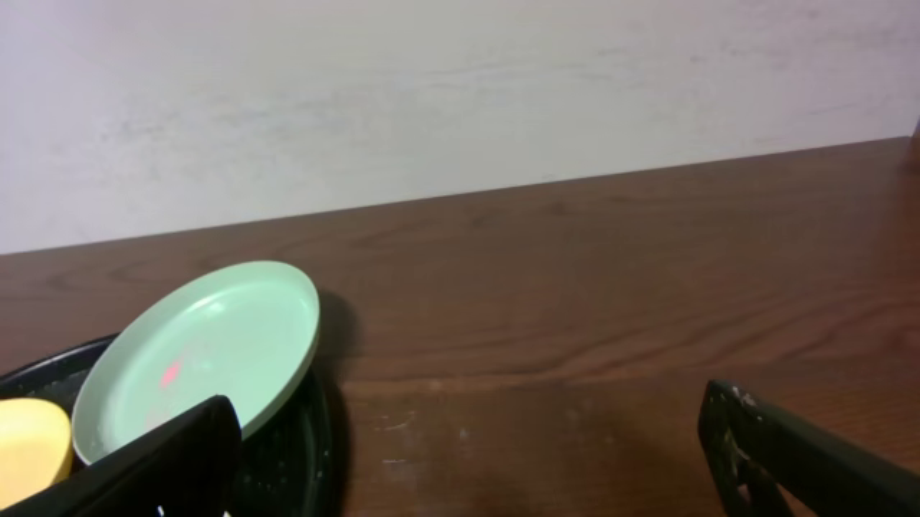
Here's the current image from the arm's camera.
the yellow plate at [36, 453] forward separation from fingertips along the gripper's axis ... 16.2 cm
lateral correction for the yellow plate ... left
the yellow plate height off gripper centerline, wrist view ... 18.7 cm down
